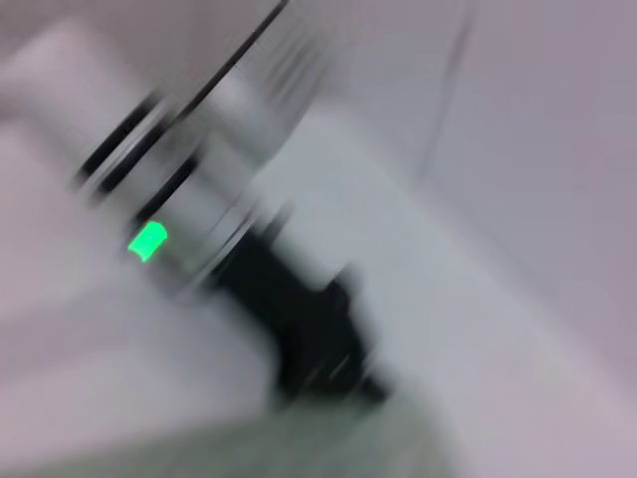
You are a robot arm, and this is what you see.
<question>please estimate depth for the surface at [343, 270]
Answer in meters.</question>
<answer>0.516 meters</answer>
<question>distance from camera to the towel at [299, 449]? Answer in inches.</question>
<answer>14.3 inches</answer>
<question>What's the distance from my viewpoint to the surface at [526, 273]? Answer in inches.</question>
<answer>20.9 inches</answer>
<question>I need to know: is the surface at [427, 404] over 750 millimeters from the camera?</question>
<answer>nope</answer>
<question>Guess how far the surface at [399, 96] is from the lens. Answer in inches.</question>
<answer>25.6 inches</answer>
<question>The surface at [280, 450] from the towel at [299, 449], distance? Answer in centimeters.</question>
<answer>1.1 centimeters</answer>
